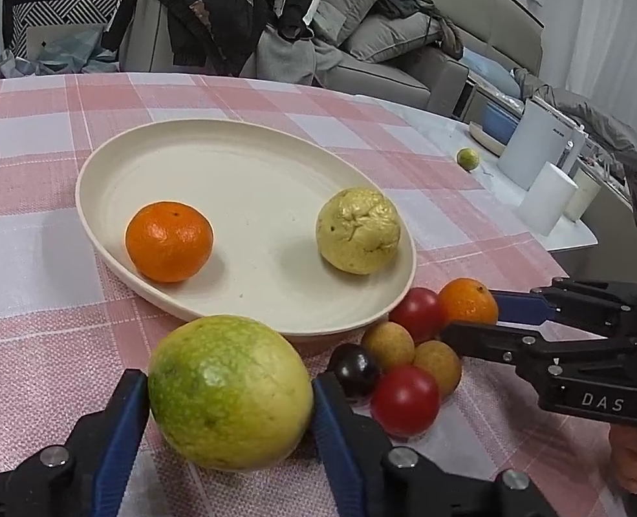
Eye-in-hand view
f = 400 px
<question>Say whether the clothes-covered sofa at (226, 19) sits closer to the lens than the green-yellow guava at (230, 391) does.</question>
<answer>No.</answer>
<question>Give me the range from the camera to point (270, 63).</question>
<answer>1097 millimetres.</answer>
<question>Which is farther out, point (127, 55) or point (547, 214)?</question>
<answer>Point (127, 55).</answer>
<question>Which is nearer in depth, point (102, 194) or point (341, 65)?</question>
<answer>Point (102, 194).</answer>
